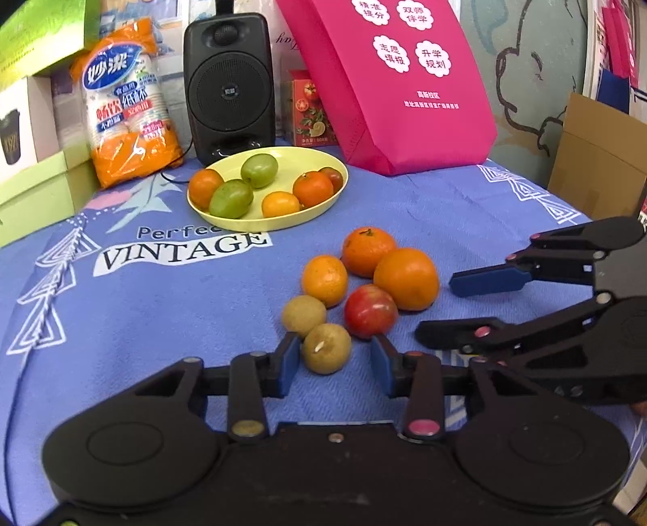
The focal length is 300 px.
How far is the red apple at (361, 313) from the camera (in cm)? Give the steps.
Real span ≈ 2.9 cm
Edge pixels: (343, 319), (394, 303)
Span in the image = sqrt((394 - 343)^2 + (319 - 303)^2) = 53 px
Depth = focal length * real span / span in the image = 300 * 2.9 / 53 = 16.4 cm
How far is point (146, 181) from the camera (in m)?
0.364
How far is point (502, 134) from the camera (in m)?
0.752
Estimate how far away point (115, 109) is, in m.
0.313
